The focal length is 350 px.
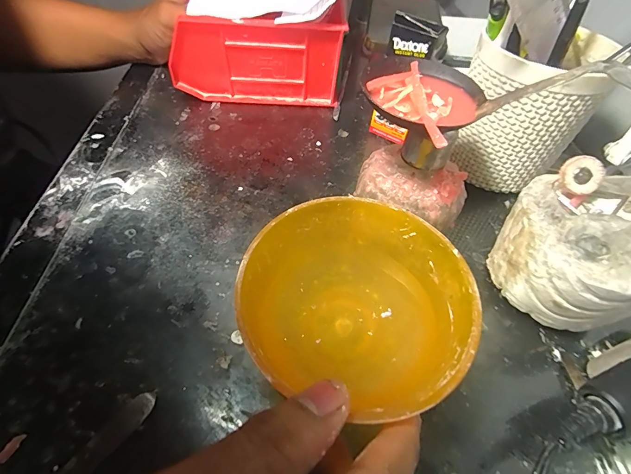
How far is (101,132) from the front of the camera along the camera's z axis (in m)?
0.326

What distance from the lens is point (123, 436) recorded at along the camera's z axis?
0.566 feet

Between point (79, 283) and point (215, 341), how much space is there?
101 millimetres

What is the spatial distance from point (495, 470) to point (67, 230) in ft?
0.999

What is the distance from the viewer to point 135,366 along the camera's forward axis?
19.5cm

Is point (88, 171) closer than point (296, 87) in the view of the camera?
Yes

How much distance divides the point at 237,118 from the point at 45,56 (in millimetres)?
238

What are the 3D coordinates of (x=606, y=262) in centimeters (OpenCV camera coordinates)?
(14.5, 1.3, 17.2)

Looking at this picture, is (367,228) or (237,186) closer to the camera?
(367,228)

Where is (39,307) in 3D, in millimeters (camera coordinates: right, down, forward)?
(-171, 43, 215)

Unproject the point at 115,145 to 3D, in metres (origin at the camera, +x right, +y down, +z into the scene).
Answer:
(-0.184, -0.085, 0.316)

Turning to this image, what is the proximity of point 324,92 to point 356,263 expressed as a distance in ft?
0.752

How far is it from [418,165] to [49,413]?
9.76 inches

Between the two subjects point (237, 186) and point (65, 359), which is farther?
point (237, 186)

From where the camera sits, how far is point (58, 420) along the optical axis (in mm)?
176

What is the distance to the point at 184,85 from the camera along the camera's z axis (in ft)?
1.161

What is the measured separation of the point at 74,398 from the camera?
0.183m

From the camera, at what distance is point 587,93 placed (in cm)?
22.2

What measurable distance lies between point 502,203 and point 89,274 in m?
0.323

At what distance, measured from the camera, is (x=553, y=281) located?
189 mm

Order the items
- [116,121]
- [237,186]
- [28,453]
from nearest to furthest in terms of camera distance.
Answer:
1. [28,453]
2. [237,186]
3. [116,121]

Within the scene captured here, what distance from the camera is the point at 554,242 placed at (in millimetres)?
185

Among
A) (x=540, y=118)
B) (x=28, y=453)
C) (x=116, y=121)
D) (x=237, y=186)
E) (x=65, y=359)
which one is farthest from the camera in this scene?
(x=116, y=121)
